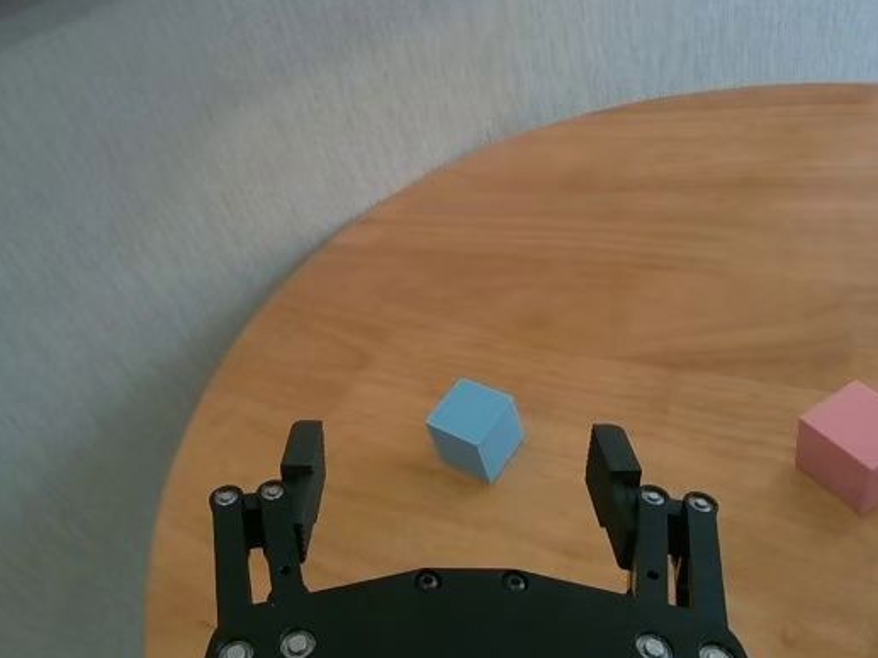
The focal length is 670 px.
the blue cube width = 4.3 cm
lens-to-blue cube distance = 29.7 cm
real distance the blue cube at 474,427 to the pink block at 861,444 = 14.7 cm
